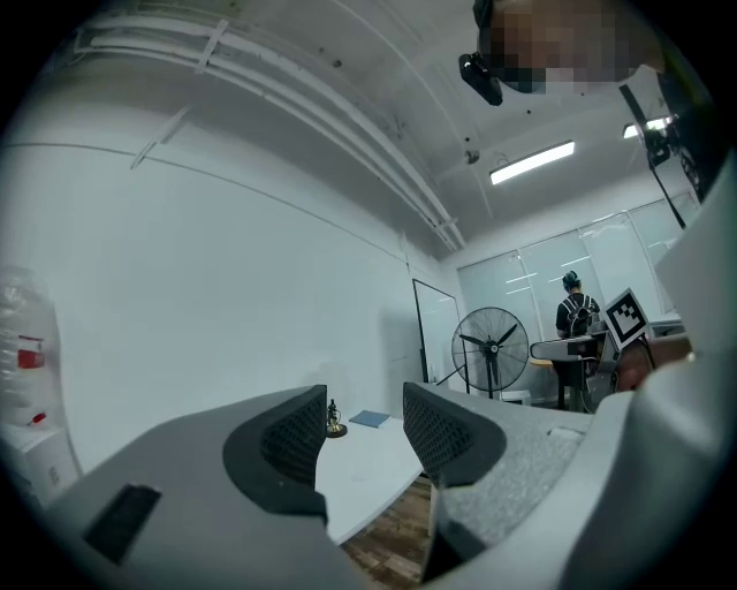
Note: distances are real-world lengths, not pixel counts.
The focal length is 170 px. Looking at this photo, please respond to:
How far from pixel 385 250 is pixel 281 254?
1227 millimetres

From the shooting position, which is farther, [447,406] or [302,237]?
[302,237]

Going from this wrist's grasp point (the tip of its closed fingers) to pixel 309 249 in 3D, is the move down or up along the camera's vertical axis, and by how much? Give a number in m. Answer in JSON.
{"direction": "up", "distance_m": 0.399}

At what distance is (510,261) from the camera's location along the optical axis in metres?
2.494

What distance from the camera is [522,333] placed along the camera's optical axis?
1.373 m

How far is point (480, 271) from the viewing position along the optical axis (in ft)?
9.364

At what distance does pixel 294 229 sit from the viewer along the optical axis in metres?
1.139

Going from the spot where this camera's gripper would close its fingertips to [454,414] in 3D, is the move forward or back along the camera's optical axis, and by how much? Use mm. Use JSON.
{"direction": "back", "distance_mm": 41}

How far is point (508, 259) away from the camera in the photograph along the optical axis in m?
2.524

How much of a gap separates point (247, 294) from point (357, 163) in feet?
8.165

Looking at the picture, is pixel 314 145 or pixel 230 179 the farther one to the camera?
pixel 314 145

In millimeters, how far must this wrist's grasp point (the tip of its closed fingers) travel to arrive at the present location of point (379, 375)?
1348

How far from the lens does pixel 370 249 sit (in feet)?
5.761

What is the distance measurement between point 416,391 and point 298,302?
3.376 ft

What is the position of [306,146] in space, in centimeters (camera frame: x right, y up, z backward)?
(-67.2, 163.8, -148.6)

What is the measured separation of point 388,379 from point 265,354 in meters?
1.000

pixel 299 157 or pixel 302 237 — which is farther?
pixel 299 157

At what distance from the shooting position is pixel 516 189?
244.7cm

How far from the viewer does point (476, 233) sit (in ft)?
9.844

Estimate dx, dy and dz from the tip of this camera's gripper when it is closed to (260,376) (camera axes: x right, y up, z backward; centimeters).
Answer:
(-54.1, -33.7, -62.9)

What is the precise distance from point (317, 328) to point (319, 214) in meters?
0.952

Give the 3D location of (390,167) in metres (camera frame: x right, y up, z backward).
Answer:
(0.230, 1.350, -1.558)

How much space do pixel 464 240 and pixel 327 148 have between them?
2897 mm

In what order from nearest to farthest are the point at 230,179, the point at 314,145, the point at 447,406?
the point at 447,406, the point at 230,179, the point at 314,145

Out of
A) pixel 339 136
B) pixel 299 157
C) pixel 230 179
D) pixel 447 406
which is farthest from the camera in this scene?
pixel 299 157

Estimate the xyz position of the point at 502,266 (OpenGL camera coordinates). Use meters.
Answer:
(2.338, 0.537, -2.585)

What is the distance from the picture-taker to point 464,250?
311.9 centimetres
